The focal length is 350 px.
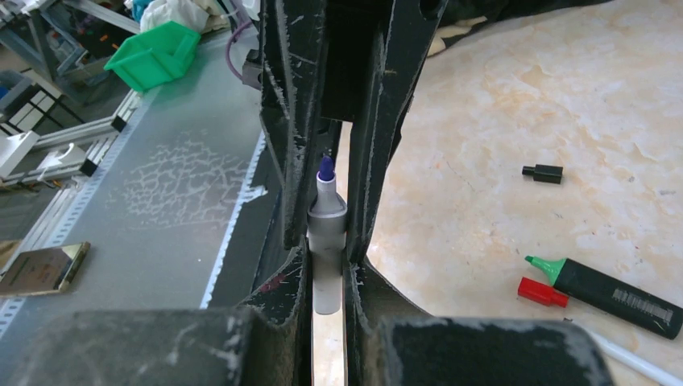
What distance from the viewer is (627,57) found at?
373 mm

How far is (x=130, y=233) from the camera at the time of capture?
51.6 cm

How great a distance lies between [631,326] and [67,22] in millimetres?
3981

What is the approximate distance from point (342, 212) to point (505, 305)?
0.762 feet

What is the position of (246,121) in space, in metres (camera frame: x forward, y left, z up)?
(0.570, 0.155, 0.121)

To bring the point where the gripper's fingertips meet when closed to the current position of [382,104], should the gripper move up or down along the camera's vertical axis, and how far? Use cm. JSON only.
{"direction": "up", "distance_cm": 4.8}

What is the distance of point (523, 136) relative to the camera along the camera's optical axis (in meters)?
0.367

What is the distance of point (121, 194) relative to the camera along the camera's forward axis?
0.591m

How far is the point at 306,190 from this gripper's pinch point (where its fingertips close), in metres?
0.050

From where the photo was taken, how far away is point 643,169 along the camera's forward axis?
0.988 feet

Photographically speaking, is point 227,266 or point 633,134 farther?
point 227,266

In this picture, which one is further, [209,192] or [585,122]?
[209,192]

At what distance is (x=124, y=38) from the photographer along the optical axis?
2897mm

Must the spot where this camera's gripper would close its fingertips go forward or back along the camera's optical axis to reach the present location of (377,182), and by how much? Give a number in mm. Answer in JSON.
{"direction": "back", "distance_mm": 44}

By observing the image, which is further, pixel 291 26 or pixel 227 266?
pixel 227 266

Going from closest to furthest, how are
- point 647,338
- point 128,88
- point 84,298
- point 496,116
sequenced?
point 647,338 < point 496,116 < point 84,298 < point 128,88

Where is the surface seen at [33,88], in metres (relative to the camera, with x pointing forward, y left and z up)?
(2.755, 2.467, 0.861)

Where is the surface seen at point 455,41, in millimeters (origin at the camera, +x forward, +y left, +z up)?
(495, -162, 220)

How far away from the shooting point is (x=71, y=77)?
10.657ft

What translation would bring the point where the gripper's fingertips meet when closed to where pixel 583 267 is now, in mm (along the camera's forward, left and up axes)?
(113, -188, -34)

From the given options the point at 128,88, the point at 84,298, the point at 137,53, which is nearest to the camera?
the point at 84,298

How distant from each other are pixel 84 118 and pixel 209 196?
351.3 centimetres

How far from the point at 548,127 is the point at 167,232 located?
1.615 ft

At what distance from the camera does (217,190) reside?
1.631 ft

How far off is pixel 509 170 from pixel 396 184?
4.57 inches

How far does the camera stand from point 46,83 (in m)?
3.198

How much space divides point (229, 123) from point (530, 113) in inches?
17.65
